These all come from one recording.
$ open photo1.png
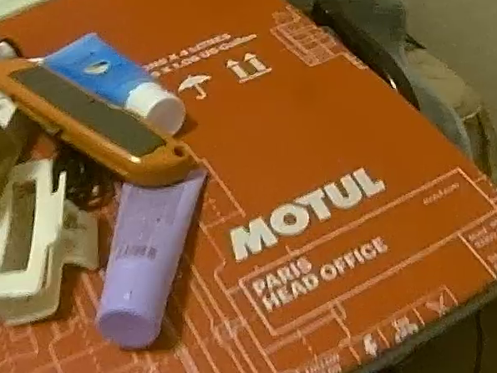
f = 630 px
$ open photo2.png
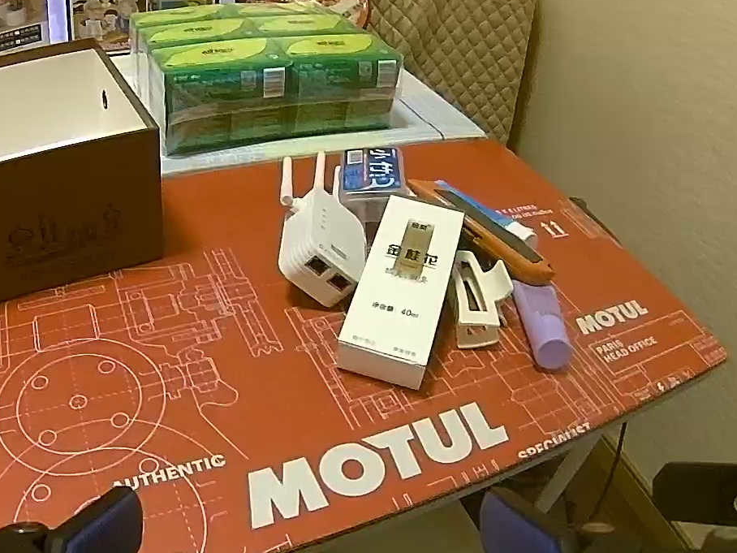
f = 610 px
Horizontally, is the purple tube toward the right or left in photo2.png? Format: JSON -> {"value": "right"}
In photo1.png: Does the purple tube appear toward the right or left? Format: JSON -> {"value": "left"}
